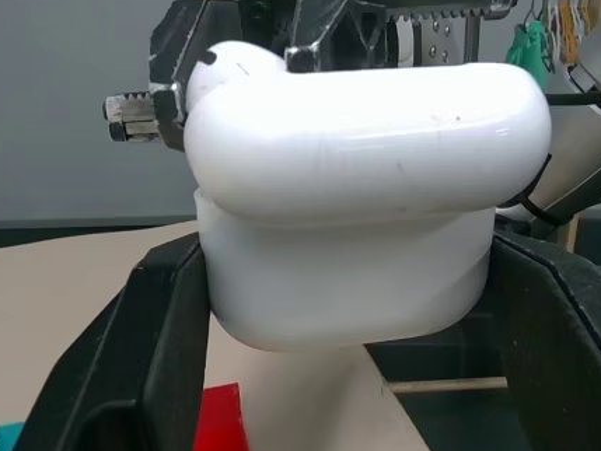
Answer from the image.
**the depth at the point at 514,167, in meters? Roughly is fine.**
0.07 meters.

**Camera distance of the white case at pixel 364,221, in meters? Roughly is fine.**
0.08 meters.

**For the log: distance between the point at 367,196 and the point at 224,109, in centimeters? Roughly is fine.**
2 centimeters.

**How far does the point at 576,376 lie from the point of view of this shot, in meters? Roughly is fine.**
0.07 meters.

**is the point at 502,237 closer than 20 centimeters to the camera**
Yep.

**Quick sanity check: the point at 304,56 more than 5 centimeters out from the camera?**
Yep.

